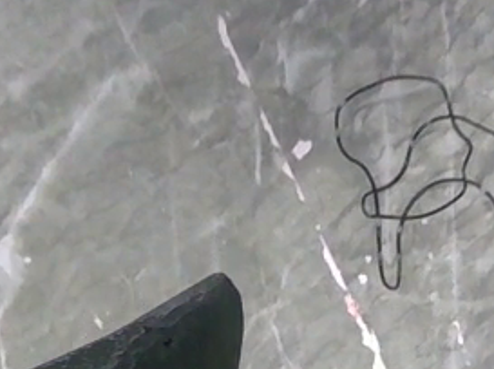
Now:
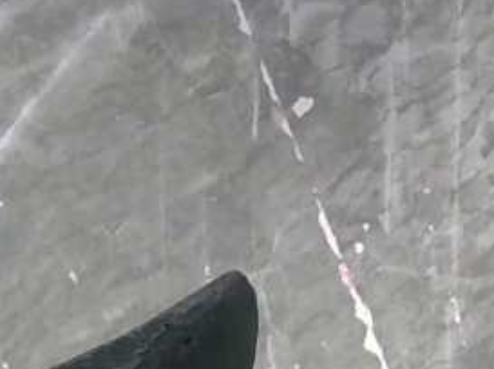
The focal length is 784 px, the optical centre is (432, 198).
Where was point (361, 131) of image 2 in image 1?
[358, 168]
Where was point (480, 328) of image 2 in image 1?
[483, 348]
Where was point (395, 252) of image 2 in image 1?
[397, 281]
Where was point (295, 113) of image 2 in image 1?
[295, 156]
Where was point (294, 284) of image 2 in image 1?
[303, 317]
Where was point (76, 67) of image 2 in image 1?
[90, 128]
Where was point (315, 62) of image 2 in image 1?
[311, 106]
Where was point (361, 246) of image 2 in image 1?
[364, 278]
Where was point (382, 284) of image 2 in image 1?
[387, 312]
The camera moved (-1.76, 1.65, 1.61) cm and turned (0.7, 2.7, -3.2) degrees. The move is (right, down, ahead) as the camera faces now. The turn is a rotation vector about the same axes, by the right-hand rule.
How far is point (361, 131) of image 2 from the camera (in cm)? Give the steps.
Match in image 1: (358, 168)
Lens distortion: small
Corrected for the turn = (358, 168) rotated by (-0.7, -2.7, 3.2) degrees = (322, 172)
Disparity in y = 172 - 131 = 41 px
Pixels from centre = 172 - 198 = -26 px
Depth = (focal length * move down - pixels from centre * move ahead) / disparity = (784 * 1.65 - (-26) * 1.61) / 41 = (1293.6 - (-41.86)) / 41 = 1335.46 / 41 = 32.6 cm
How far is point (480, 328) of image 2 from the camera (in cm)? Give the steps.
Match in image 1: (483, 348)
Lens distortion: small
Corrected for the turn = (483, 348) rotated by (-0.7, -2.7, 3.2) degrees = (437, 359)
Disparity in x = 437 - 480 = -43 px
Pixels from centre = 437 - 432 = 5 px
Depth = (focal length * move right - pixels from centre * move ahead) / disparity = (784 * (-1.76) - 5 * 1.61) / (-43) = (-1379.84 - 8.05) / (-43) = -1387.89 / (-43) = 32.3 cm
